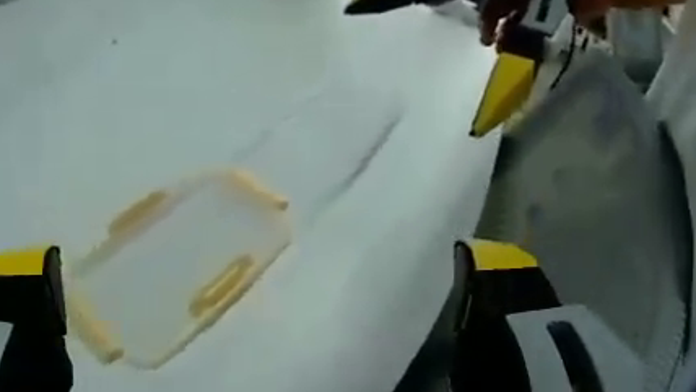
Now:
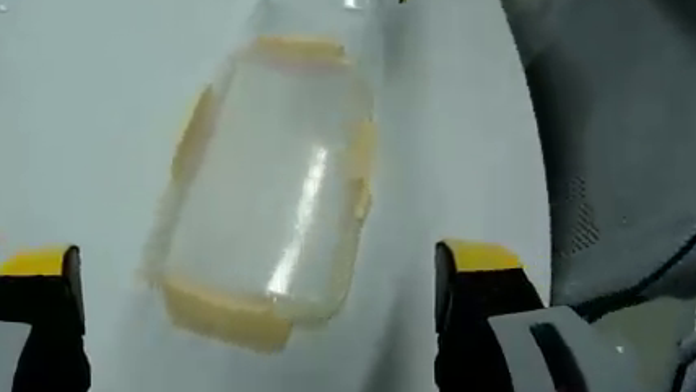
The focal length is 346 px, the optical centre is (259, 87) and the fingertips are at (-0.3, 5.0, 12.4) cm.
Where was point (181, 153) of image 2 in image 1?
[118, 224]
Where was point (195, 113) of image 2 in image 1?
[140, 203]
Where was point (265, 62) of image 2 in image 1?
[223, 190]
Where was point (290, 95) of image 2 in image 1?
[221, 222]
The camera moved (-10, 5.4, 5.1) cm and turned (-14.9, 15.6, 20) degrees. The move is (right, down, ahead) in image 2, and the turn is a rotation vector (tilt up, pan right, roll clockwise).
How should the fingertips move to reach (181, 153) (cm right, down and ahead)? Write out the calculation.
Same point in image 1: (118, 224)
Lens distortion: too large to triangulate
Depth ≈ 18.6 cm
Right of the camera ≈ -4.3 cm
Down from the camera ≈ 3.7 cm
Offset = (right, down, depth) - fingertips = (-4.3, 3.7, 18.6) - (-0.3, 5.0, 12.4) = (-4.0, -1.3, 6.2) cm
Between the fingers? no
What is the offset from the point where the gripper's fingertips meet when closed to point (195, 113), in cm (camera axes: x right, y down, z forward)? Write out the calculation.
Same point in image 1: (140, 203)
Lens distortion: large, but it has little effect on this depth
With the camera's turn undone = (140, 203) rotated by (14.9, -15.6, -20) degrees = (72, 170)
Disparity in x = 72 - 195 = -123 px
Pixels from centre = 72 - 259 = -187 px
Depth = (focal length × move right - pixels from centre × move ahead) / disparity = (346 × (-10) - (-187) × 5.1) / (-123) = (-3460 - (-953.7)) / (-123) = -2506.3 / (-123) = 20.4 cm
Right of the camera = (x - centre x) × depth / focal length = (195 - 259) × 20.4 / 346 = -3.8 cm
Down from the camera = (y - centre y) × depth / focal length = (113 - 87) × 20.4 / 346 = 1.5 cm
Offset = (right, down, depth) - fingertips = (-3.8, 1.5, 20.4) - (-0.3, 5.0, 12.4) = (-3.5, -3.5, 8.0) cm
Between the fingers? no
